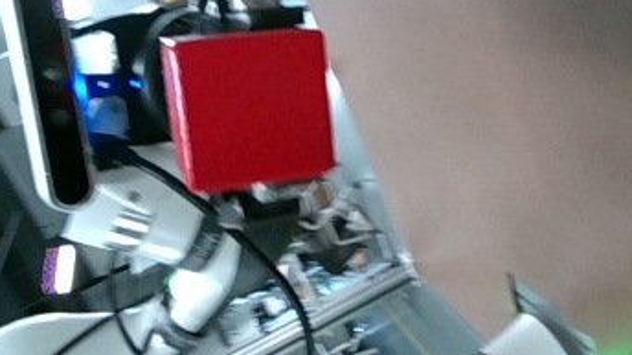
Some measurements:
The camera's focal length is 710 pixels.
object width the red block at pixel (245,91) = 2.5 in
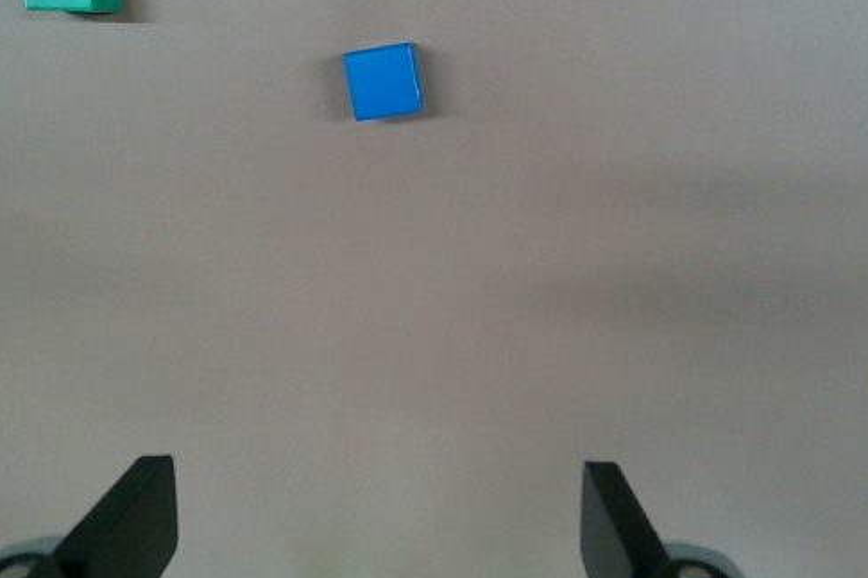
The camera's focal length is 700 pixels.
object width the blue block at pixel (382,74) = 1.9 in
